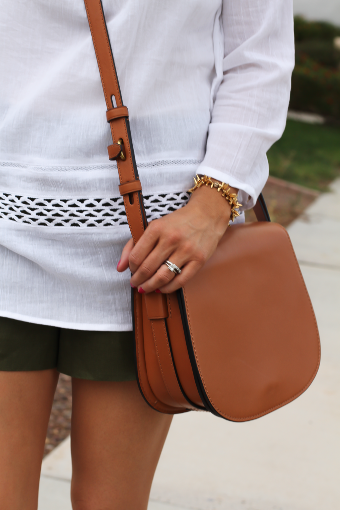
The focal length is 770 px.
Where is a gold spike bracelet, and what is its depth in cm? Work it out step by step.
Position in the image: (224, 193)
Endpoints: (196, 176), (239, 213)
Apparent span = √((239 − 196)² + (213 − 176)²) = 57 px
Actual span ≈ 6.8 cm
Depth = focal length × actual span / apparent span = 770 × 6.8 / 57 = 91.9 cm
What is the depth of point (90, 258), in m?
0.922
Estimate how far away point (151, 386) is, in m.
0.923
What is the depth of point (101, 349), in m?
0.963
